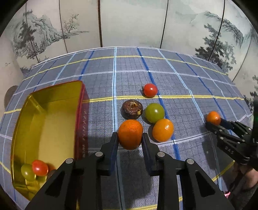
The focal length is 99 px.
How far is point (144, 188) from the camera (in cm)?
11.5
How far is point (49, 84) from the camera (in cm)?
24.5
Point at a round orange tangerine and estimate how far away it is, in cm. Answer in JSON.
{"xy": [130, 134], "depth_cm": 10.7}
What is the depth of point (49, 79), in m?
0.262
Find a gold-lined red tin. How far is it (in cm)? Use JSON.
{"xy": [48, 116], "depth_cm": 17.6}
